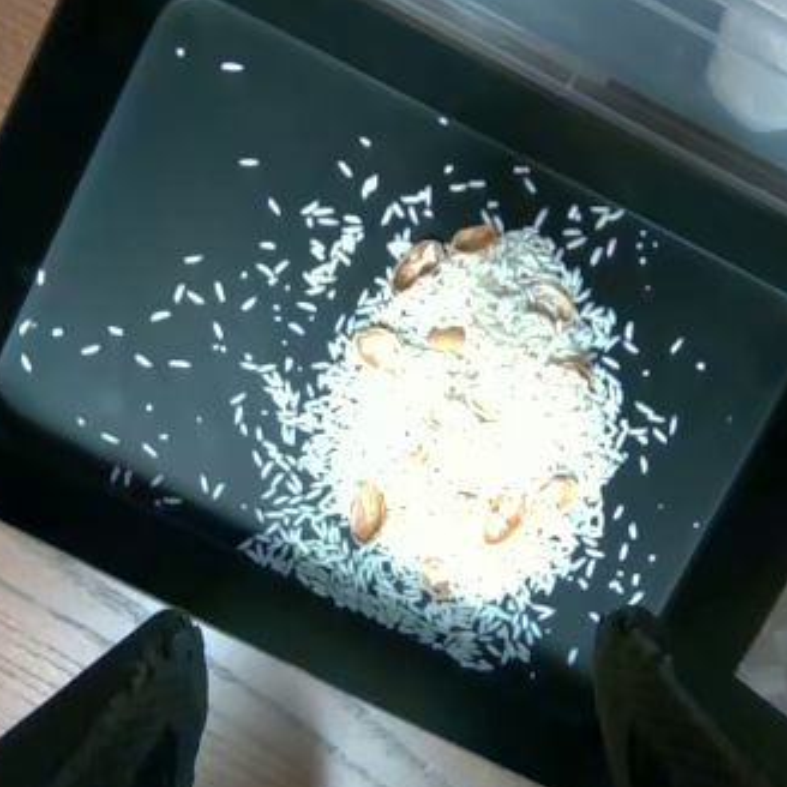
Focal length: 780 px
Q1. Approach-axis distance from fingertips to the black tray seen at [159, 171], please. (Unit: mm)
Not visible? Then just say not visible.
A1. Roughly 195 millimetres

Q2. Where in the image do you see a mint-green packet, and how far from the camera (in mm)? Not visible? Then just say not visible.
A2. not visible

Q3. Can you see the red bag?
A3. No

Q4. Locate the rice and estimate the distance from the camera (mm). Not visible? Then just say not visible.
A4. [466, 423], 266 millimetres

